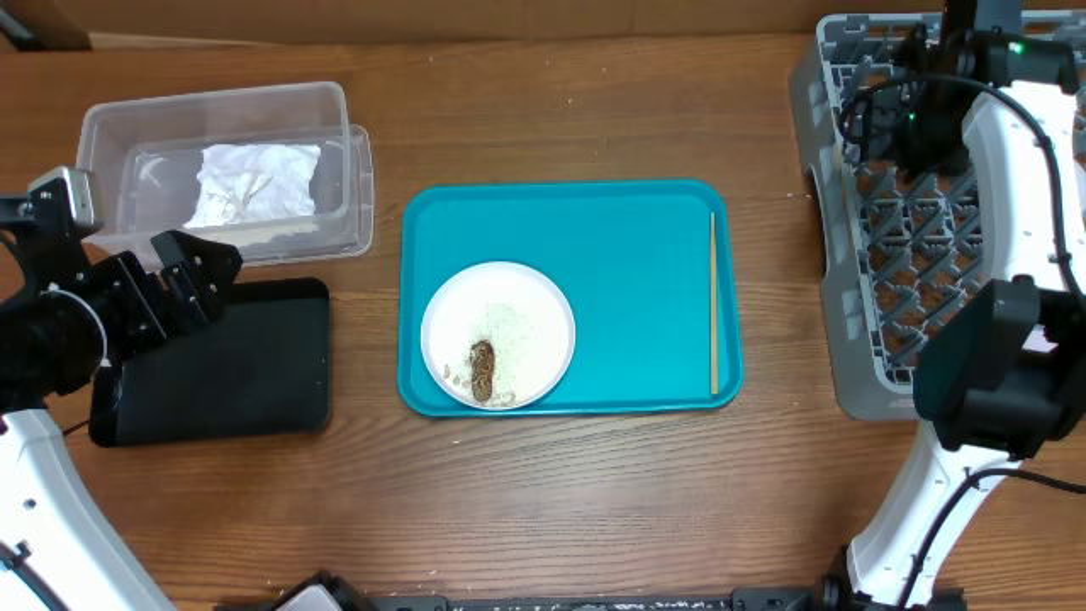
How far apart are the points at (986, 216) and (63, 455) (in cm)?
60.8
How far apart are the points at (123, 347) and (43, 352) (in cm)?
6.1
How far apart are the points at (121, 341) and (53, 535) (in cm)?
17.6
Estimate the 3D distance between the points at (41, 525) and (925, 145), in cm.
73.8
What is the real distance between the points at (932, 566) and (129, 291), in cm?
64.0
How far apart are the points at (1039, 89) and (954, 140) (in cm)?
12.8
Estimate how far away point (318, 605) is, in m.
0.65
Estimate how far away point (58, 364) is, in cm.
46.2
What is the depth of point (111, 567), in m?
0.38
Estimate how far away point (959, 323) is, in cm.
52.6
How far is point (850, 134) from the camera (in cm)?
78.2
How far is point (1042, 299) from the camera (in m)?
0.50
